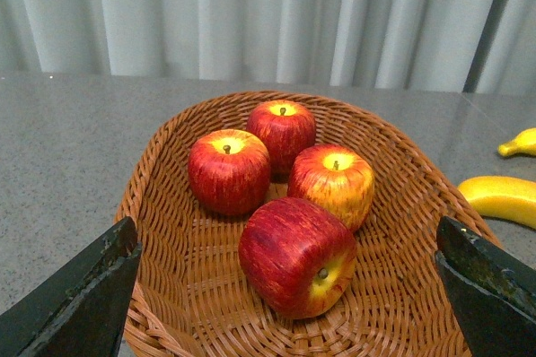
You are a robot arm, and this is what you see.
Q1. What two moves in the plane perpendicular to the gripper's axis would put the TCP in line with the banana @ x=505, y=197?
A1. 22.7 centimeters right, 13.4 centimeters down

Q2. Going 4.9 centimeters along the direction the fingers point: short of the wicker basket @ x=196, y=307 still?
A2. Yes

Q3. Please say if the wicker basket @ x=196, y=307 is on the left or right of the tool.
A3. Left

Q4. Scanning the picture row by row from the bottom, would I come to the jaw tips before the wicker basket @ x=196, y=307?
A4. No

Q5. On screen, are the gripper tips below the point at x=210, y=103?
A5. Yes

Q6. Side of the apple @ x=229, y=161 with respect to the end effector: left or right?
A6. Left

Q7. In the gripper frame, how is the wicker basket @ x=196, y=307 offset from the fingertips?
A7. 4.3 centimeters left, 13.8 centimeters down, 7.3 centimeters forward

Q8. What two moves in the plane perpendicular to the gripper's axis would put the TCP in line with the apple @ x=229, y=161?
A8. 2.4 centimeters left, 8.0 centimeters down

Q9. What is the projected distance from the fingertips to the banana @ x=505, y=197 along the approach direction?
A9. 18.2 centimeters

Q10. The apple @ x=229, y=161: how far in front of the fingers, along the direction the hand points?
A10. 15.9 centimeters

